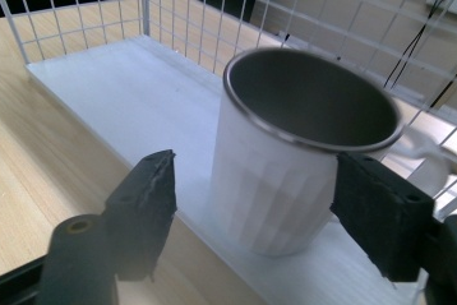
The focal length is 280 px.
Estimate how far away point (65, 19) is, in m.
0.405
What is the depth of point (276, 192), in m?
0.135
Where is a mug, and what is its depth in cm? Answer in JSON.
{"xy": [305, 111], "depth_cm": 18.2}
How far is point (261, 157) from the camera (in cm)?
12.6
